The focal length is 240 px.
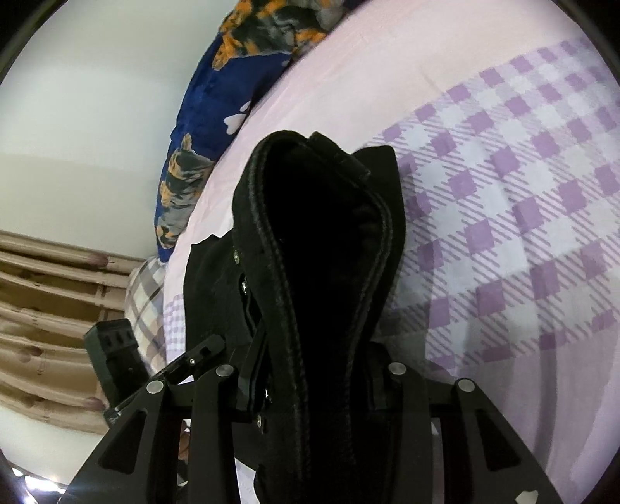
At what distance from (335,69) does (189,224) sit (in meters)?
0.48

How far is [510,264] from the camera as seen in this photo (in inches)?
2.99

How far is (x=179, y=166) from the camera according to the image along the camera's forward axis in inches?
16.01

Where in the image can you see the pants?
[322, 248]

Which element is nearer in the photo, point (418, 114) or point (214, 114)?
point (418, 114)

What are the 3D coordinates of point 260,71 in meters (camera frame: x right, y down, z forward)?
(-0.070, -0.279, 0.259)

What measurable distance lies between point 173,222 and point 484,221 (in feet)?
2.12

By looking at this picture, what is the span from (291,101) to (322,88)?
0.06m

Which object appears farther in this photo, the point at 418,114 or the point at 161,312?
the point at 161,312

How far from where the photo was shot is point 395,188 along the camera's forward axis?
0.369 feet

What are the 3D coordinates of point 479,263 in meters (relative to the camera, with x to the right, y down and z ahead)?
(0.077, 0.000, 0.088)

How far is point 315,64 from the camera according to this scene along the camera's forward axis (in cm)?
22.0

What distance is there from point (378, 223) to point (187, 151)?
42.8 cm

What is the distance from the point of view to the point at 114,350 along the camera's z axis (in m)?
0.18

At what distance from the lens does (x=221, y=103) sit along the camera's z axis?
0.29 m

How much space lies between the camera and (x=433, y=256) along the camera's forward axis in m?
0.11

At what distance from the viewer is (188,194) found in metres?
0.48

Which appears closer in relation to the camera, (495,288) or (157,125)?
(495,288)
